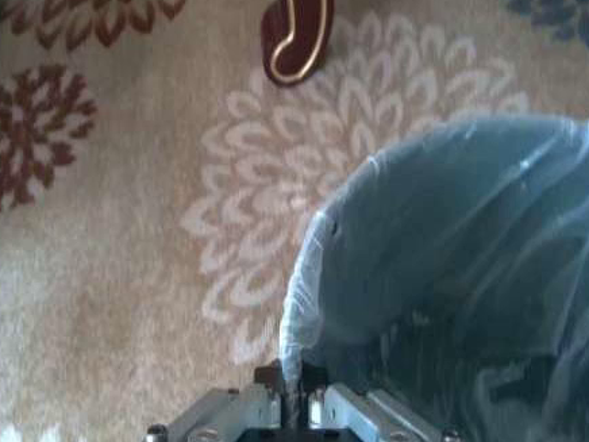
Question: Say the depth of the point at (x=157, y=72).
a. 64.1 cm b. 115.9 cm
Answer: a

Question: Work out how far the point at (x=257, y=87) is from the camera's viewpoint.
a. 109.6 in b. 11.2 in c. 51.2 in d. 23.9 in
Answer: d

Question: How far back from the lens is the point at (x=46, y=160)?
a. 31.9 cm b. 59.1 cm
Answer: b

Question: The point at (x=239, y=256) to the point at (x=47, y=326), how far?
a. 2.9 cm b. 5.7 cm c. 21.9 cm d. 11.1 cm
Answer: c

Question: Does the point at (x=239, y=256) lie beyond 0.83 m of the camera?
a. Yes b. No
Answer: b

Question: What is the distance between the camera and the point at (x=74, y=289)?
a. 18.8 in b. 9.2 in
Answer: a

